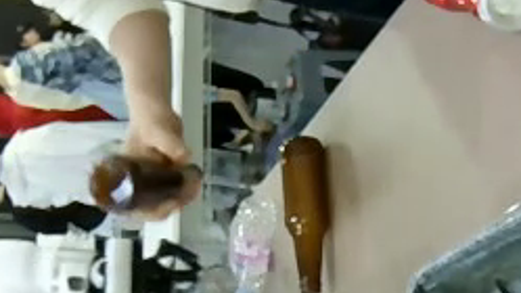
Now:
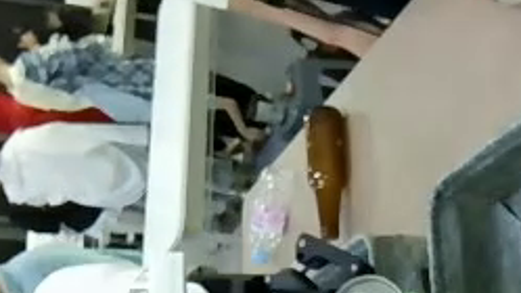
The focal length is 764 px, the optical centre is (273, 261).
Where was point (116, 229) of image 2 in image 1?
[127, 226]
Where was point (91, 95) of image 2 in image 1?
[89, 93]
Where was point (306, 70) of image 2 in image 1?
[308, 62]
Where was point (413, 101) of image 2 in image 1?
[399, 139]
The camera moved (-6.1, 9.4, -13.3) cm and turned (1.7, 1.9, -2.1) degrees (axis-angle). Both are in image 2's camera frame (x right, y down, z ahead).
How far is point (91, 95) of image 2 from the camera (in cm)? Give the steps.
Match in image 1: (89, 93)
Lens distortion: too large to triangulate
Depth by eye ~ 375.3 cm
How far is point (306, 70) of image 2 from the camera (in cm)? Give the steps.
Match in image 1: (308, 62)
Lens distortion: small
With the camera's turn undone = (308, 62) rotated by (-1.7, -1.9, 2.1) degrees = (289, 87)
Parallax in x = 289 - 306 = -17 px
Pixels from centre = 289 - 273 = 16 px
Depth = (focal length * move right - pixels from centre * move ahead) / parallax = (764 * (-6.1) - 16 * (-13.3)) / (-17) = (-4660.4 - (-212.8)) / (-17) = -4447.6 / (-17) = 261.6 cm
